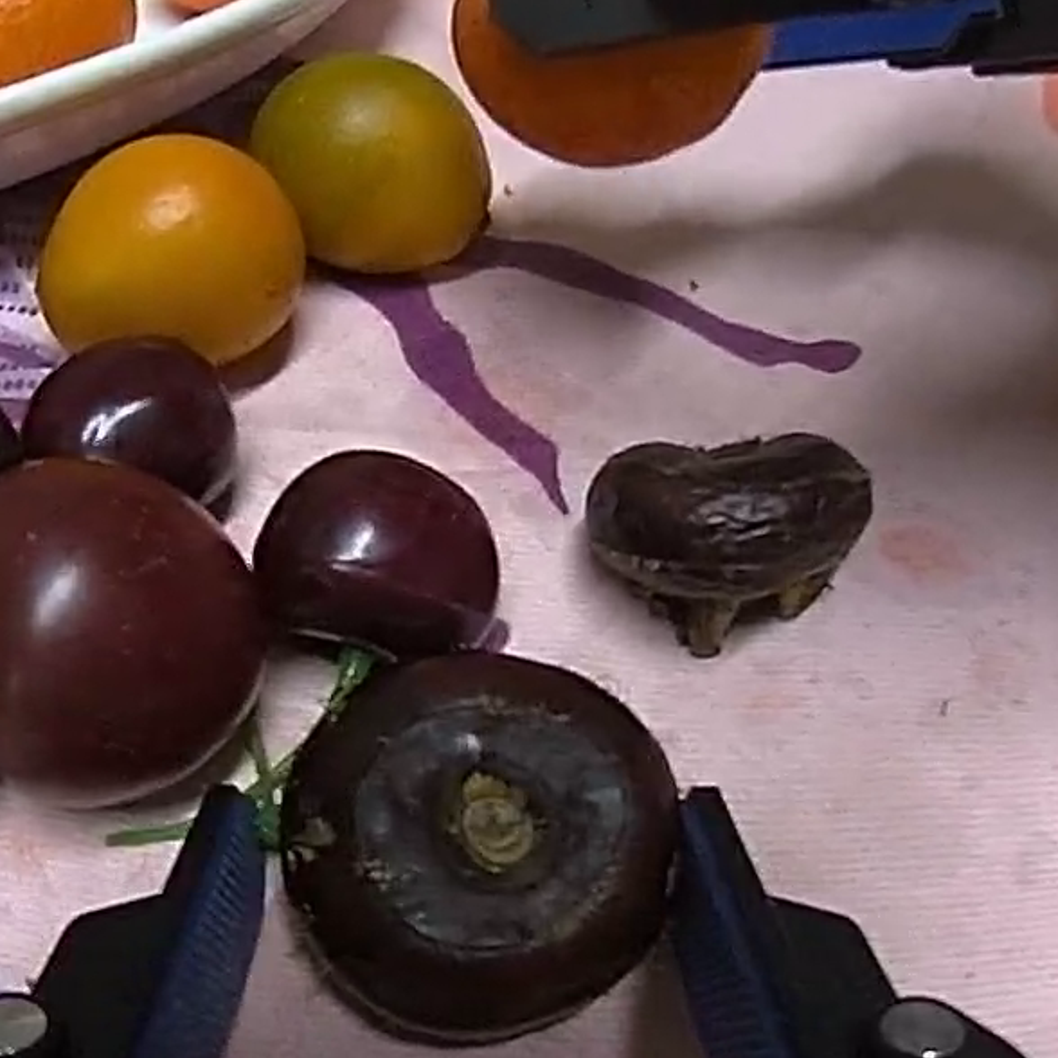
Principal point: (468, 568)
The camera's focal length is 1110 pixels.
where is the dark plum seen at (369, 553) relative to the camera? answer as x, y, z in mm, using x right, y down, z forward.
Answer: (-10, 1, 126)
